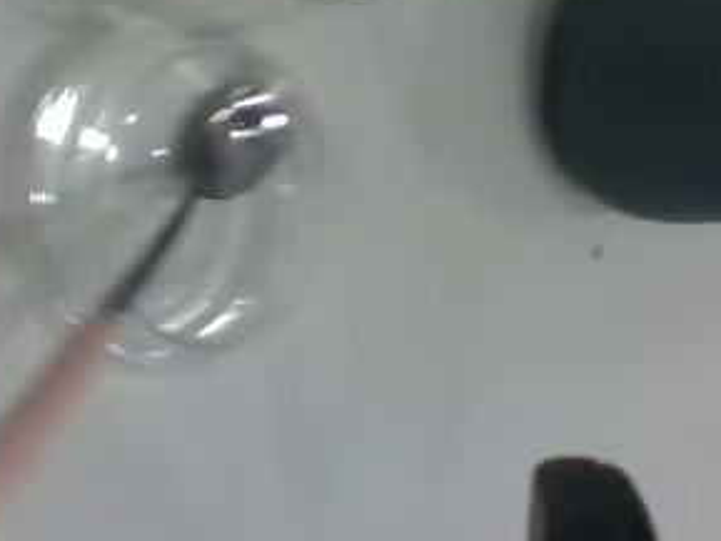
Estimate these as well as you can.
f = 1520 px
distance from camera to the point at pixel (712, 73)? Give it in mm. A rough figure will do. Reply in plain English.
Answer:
437mm.
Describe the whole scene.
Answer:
A clear, round container sits on a pale surface at the left, with a spoon resting in it whose handle is pinkish toward the end. A dark, rounded shape fills the top right corner, and another dark shape pokes in from the bottom edge at the right. The image is rather blurry.
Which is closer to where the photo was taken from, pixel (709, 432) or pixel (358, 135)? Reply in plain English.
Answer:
Pixel (358, 135) is in front.
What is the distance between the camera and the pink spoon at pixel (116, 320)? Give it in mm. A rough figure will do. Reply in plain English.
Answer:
Looks like 381mm.
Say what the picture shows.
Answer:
It shows a blurry view of a spoon in a clear round container on a pale surface, with dark shapes at the right.
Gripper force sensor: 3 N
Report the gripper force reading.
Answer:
The gripper force reading is 3 N.
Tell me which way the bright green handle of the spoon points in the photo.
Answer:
The handle is pinkish, not green; it points to the lower left.
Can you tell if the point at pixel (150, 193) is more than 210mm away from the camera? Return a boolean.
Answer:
true
